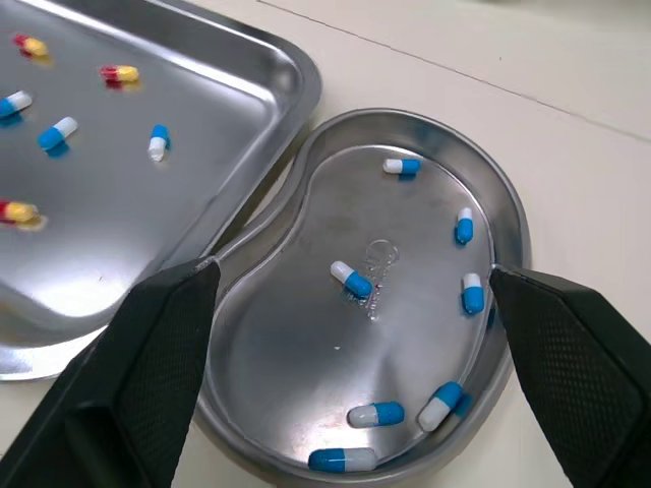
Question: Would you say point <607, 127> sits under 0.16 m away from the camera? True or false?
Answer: false

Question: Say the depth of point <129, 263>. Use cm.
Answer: 18 cm

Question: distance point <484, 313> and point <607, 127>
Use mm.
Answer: 186 mm

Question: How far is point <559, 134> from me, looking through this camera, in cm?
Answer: 26 cm

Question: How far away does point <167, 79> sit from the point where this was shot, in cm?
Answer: 25 cm

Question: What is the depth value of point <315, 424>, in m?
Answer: 0.15 m

